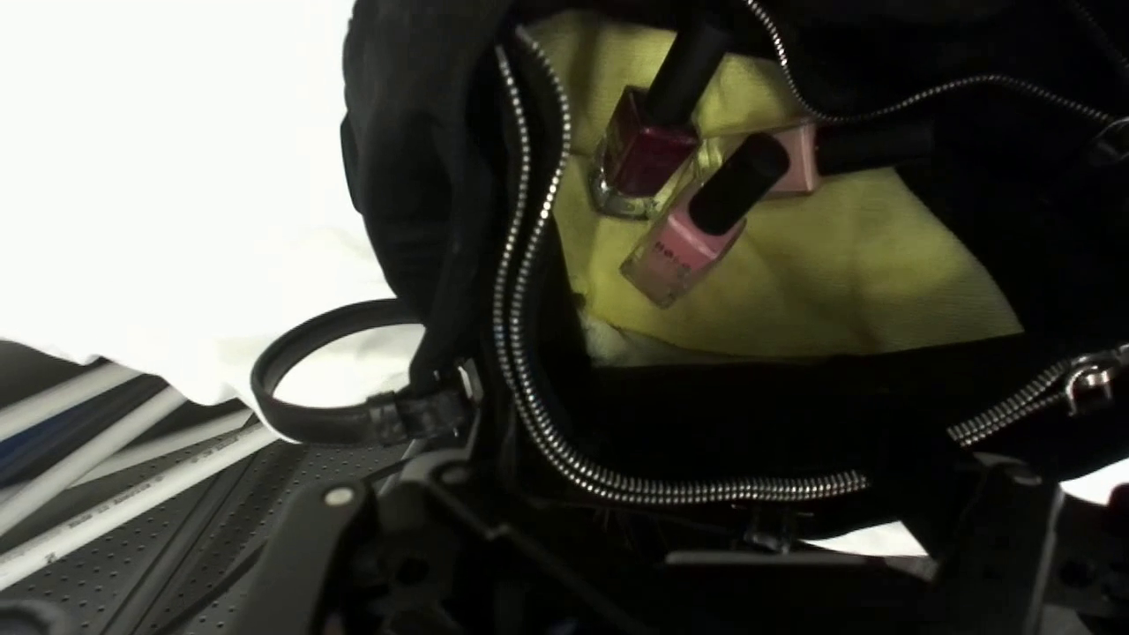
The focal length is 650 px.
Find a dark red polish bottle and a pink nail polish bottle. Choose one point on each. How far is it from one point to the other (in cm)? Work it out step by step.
Dark red polish bottle: at (648, 144), depth ≈ 23.7 cm
Pink nail polish bottle: at (688, 241), depth ≈ 23.8 cm
Offset across the image ≈ 3.8 cm
Depth offset = 23.8 − 23.7 = 0.1 cm
Distance = √(offset across the image² + depth offset²) = √(3.8² + 0.1²) = 3.8 cm
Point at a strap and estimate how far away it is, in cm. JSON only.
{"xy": [398, 415], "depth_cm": 19.9}
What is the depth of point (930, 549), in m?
0.129
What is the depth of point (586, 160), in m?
0.262
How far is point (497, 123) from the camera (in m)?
0.154
